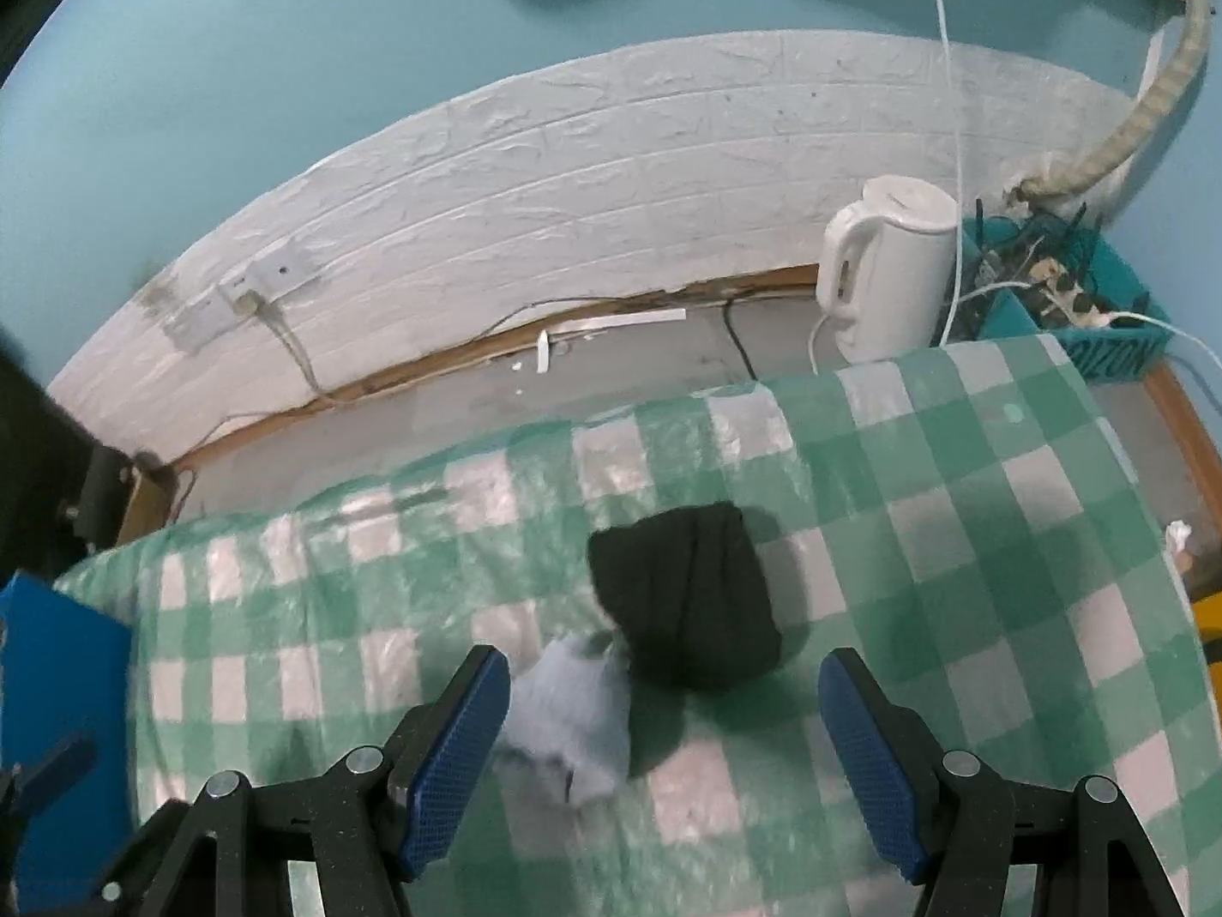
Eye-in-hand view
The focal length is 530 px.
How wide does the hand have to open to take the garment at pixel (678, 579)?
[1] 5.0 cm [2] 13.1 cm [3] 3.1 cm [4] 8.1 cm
[1] 5.0 cm
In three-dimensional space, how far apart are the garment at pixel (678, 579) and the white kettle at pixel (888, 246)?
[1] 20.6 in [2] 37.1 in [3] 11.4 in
[1] 20.6 in
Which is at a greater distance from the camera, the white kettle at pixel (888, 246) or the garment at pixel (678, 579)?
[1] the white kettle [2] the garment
[1] the white kettle
